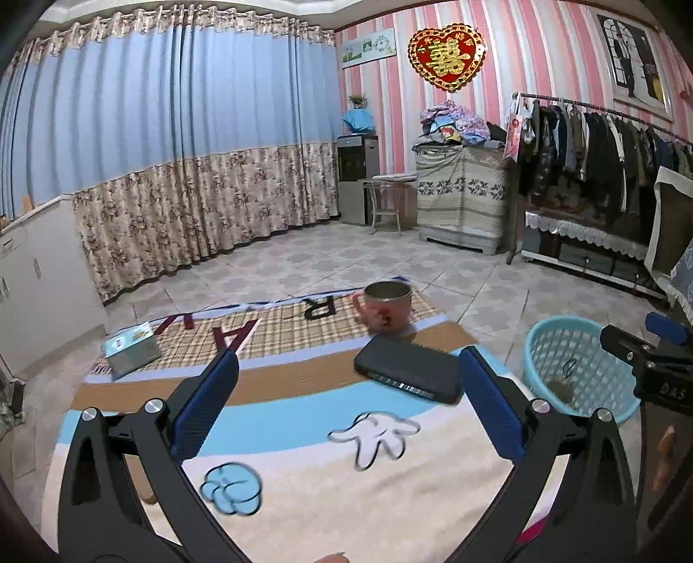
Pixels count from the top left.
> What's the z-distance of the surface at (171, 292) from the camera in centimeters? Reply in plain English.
The surface at (171, 292) appears at a camera distance of 170 centimetres.
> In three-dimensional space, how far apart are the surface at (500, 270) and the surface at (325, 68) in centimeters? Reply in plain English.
A straight line from the surface at (500, 270) to the surface at (325, 68) would be 294 centimetres long.
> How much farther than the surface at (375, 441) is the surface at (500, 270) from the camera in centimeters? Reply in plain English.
Relative to the surface at (375, 441), the surface at (500, 270) is further back by 146 centimetres.
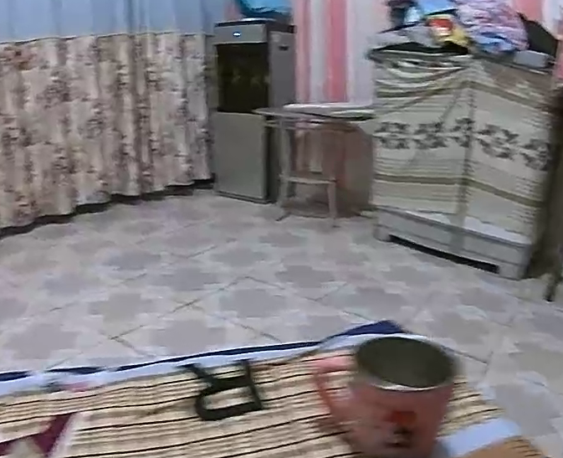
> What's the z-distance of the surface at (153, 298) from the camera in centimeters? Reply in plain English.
The surface at (153, 298) appears at a camera distance of 168 centimetres.
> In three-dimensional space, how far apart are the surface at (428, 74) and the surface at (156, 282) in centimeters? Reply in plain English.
A straight line from the surface at (428, 74) to the surface at (156, 282) would be 137 centimetres long.
